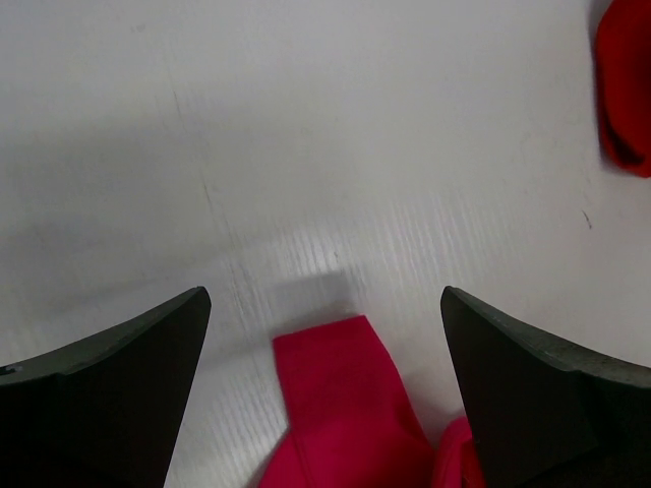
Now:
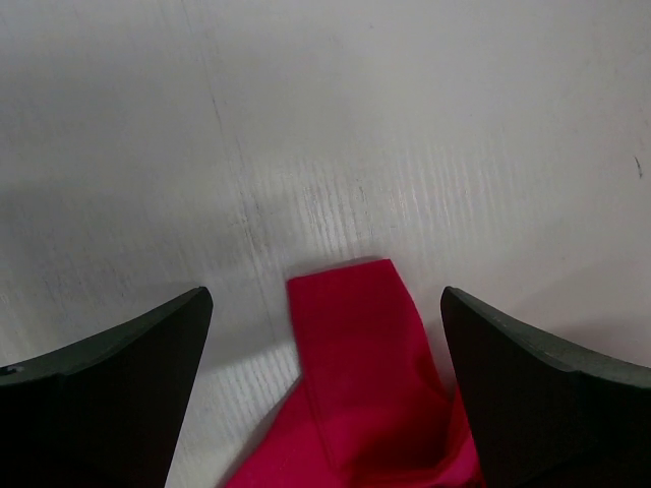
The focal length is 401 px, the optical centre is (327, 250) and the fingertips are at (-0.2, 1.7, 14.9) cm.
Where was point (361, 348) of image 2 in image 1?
[343, 399]
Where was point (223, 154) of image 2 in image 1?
[211, 215]
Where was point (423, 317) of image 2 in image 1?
[400, 370]
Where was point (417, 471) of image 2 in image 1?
out of view
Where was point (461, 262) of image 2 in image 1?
[431, 316]
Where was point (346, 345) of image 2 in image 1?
[329, 396]
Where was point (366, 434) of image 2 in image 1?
[353, 482]
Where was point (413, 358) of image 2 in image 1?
[393, 407]
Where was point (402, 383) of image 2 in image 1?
[383, 432]
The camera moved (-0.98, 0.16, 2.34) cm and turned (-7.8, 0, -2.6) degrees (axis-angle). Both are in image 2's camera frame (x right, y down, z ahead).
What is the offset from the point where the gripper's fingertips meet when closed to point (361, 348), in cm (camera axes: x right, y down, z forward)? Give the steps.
Match in image 1: (343, 399)
Lens distortion: small
Corrected for the turn = (343, 399) rotated by (7.8, 0, 2.6) degrees = (337, 340)
Shift in x = 337 - 361 = -24 px
Pixels from centre = 337 - 327 = 10 px
Depth = (focal length * move right - pixels from centre * move ahead) / shift = (401 * (-0.98) - 10 * 2.34) / (-24) = (-392.98 - 23.4) / (-24) = -416.38 / (-24) = 17.3 cm
Right of the camera = (x - centre x) * depth / focal length = (361 - 327) * 17.3 / 401 = 1.5 cm
Down from the camera = (y - centre y) * depth / focal length = (348 - 250) * 17.3 / 401 = 4.2 cm
Offset = (right, down, depth) - fingertips = (1.5, 4.2, 17.3) - (-0.2, 1.7, 14.9) = (1.7, 2.5, 2.4) cm
Between the fingers? no
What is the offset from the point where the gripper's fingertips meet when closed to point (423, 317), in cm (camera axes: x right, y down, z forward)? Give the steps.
Match in image 1: (400, 370)
Lens distortion: small
Corrected for the turn = (400, 370) rotated by (7.8, 0, 2.6) degrees = (394, 316)
Shift in x = 394 - 423 = -29 px
Pixels from centre = 394 - 327 = 67 px
Depth = (focal length * move right - pixels from centre * move ahead) / shift = (401 * (-0.98) - 67 * 2.34) / (-29) = (-392.98 - 156.78) / (-29) = -549.76 / (-29) = 19.0 cm
Right of the camera = (x - centre x) * depth / focal length = (423 - 327) * 19.0 / 401 = 4.5 cm
Down from the camera = (y - centre y) * depth / focal length = (317 - 250) * 19.0 / 401 = 3.2 cm
Offset = (right, down, depth) - fingertips = (4.5, 3.2, 19.0) - (-0.2, 1.7, 14.9) = (4.7, 1.5, 4.1) cm
Between the fingers? no
